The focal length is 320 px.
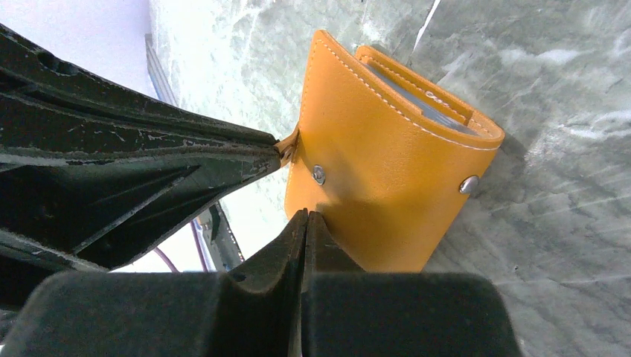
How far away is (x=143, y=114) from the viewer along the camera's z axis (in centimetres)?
10.4

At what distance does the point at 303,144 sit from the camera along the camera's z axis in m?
0.142

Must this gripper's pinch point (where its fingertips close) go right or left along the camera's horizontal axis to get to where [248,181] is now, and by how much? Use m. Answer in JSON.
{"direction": "left", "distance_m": 0.026}

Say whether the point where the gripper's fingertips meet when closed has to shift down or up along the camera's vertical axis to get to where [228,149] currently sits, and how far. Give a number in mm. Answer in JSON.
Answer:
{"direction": "up", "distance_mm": 29}

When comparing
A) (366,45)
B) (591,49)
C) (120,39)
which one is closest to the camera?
(591,49)

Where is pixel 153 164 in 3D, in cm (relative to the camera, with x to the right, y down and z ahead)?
(-5.7, -0.4, 10.9)

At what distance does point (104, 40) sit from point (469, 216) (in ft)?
2.127

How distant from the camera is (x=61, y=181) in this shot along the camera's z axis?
0.329 ft

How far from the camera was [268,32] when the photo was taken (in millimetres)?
203

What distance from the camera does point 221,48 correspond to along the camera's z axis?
0.279 metres

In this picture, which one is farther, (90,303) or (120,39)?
(120,39)

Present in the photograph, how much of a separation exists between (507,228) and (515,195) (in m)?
0.011

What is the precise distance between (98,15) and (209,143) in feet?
1.835

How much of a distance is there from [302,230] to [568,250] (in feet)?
0.260

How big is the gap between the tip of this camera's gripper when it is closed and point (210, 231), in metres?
0.313

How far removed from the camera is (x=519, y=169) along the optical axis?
0.094m

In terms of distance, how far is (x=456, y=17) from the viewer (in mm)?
101

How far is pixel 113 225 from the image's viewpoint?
4.37 inches

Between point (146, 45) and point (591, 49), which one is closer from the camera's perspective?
point (591, 49)

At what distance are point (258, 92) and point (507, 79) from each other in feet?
0.580

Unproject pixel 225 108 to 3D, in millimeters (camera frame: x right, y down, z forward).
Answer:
(-89, -64, 302)

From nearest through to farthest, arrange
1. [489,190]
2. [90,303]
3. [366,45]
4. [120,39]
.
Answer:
[90,303]
[489,190]
[366,45]
[120,39]

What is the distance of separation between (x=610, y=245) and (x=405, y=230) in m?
0.053

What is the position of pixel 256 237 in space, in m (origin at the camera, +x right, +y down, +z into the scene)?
(-0.062, 0.057, 0.306)

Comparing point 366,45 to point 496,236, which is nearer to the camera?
point 496,236

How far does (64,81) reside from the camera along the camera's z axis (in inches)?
3.60

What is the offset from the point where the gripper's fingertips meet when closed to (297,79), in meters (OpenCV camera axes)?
(-0.008, -0.075, 0.037)
